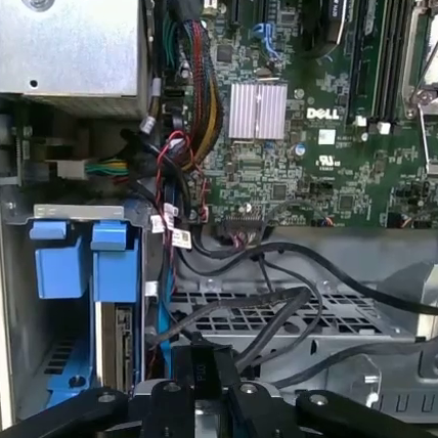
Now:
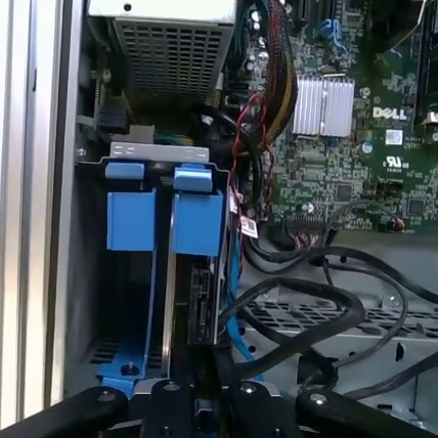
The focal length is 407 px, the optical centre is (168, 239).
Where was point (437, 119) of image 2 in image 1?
[364, 123]
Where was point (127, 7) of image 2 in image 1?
[33, 83]
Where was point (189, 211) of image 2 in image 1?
[108, 266]
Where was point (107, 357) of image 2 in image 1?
[61, 365]
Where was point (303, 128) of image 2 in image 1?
[239, 132]
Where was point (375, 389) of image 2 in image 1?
[290, 380]
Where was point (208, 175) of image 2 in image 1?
[123, 232]
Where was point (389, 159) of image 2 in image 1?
[322, 158]
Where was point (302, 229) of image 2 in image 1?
[240, 228]
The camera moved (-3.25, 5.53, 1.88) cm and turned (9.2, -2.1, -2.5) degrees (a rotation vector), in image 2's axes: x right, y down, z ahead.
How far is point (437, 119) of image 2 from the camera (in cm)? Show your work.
Match in image 1: (364, 123)
Lens distortion: too large to triangulate
Estimated depth ≈ 29.4 cm
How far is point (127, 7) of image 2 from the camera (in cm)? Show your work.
Match in image 1: (33, 83)
Lens distortion: small
Without the rotation = (33, 83) rotated by (-9.2, 2.1, 2.5) degrees = (60, 150)
Parallax in y = 150 - 7 = 143 px
Pixels from centre = 150 - 239 = -89 px
Depth = (focal length · move down - pixels from centre · move ahead) / parallax = (407 · 5.53 - (-89) · 1.88) / 143 = (2250.71 - (-167.32)) / 143 = 2418.03 / 143 = 16.9 cm
